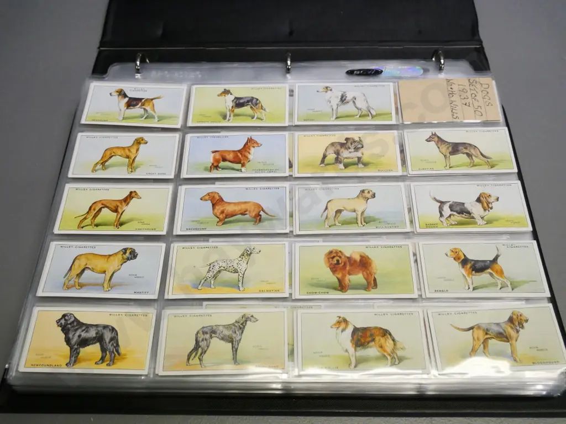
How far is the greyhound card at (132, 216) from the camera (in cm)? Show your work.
Edges: (58, 209), (169, 210)
Actual size: about 6.7 cm
Size in the image = sqrt((169 - 58)^2 + (210 - 209)^2) = 111 px
Focal length: about 560 px
Depth = focal length * actual size / size in the image = 560 * 6.7 / 111 = 33.8 cm
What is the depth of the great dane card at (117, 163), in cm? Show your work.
Edges: (73, 155), (177, 155)
Actual size: about 6.7 cm
Size in the image = 177 - 73 = 104 px
Depth = focal length * actual size / size in the image = 560 * 6.7 / 104 = 36.1 cm
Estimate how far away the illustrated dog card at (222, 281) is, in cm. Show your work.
Edges: (167, 271), (288, 269)
Actual size: about 7.0 cm
Size in the image = sqrt((288 - 167)^2 + (271 - 269)^2) = 121 px
Depth = focal length * actual size / size in the image = 560 * 7.0 / 121 = 32.4 cm
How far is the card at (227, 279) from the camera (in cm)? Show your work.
Edges: (168, 270), (288, 269)
Actual size: about 7.0 cm
Size in the image = sqrt((288 - 168)^2 + (270 - 269)^2) = 120 px
Depth = focal length * actual size / size in the image = 560 * 7.0 / 120 = 32.7 cm
